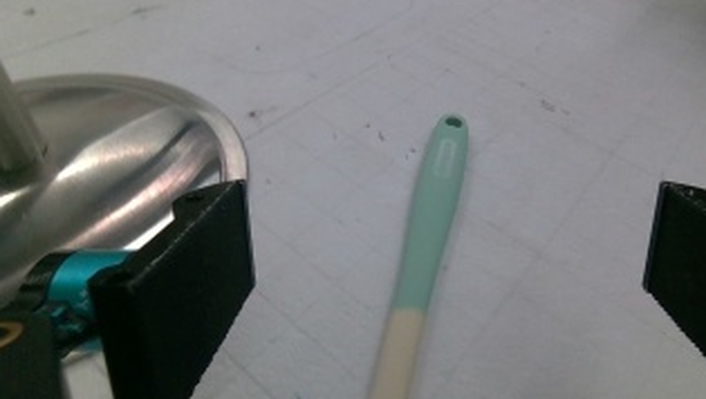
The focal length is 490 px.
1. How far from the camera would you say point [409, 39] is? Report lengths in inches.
11.2 inches
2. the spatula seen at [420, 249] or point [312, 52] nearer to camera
the spatula seen at [420, 249]
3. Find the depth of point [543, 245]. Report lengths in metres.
0.181 metres
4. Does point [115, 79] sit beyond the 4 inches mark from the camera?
yes
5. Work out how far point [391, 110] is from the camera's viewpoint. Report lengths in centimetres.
23.5 centimetres
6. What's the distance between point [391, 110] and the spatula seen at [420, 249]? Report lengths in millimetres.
85 millimetres
